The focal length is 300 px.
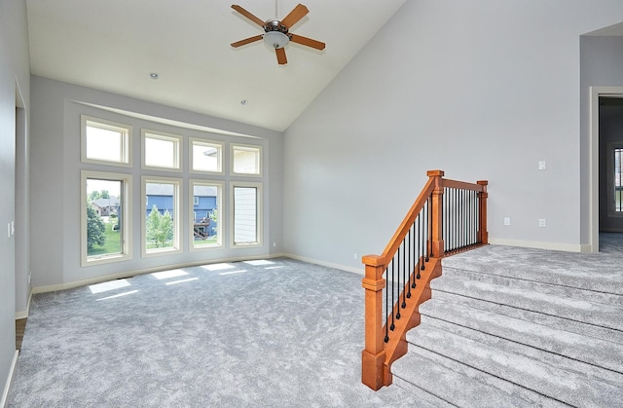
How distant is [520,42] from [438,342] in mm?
4092

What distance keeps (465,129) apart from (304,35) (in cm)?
319

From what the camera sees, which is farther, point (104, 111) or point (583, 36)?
point (104, 111)

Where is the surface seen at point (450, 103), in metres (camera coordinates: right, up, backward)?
(2.19, 1.59, -4.79)

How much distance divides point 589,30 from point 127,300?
7037 millimetres

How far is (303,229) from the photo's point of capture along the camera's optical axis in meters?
7.51

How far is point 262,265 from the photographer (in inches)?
272

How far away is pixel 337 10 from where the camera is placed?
5039 mm

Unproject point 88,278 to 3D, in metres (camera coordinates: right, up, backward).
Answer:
(-3.92, -1.30, -5.32)

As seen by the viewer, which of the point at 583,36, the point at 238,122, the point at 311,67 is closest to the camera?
the point at 583,36

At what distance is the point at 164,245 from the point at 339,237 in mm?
3809

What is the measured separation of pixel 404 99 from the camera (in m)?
5.39

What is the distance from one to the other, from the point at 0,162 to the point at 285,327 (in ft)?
9.44

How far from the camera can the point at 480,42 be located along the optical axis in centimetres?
446

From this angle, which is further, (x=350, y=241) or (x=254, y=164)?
(x=254, y=164)

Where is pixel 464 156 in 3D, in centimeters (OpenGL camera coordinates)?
(235, 73, -464)

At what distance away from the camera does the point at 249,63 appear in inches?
223

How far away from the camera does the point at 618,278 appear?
7.66ft

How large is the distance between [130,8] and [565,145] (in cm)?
598

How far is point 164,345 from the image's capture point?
3061 mm

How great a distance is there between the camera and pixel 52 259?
16.1ft

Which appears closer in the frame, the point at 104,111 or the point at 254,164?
the point at 104,111

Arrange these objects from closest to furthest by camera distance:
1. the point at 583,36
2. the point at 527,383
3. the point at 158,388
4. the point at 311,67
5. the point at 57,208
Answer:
the point at 527,383 → the point at 158,388 → the point at 583,36 → the point at 57,208 → the point at 311,67
